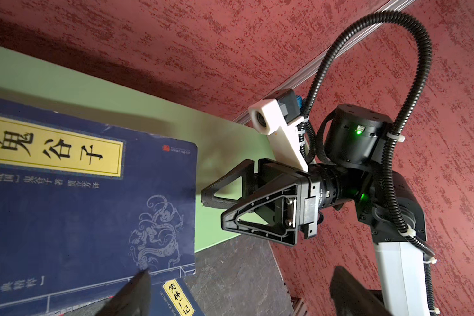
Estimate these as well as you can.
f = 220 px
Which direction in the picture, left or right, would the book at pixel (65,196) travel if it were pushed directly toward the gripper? Right.
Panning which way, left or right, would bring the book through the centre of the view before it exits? Left.
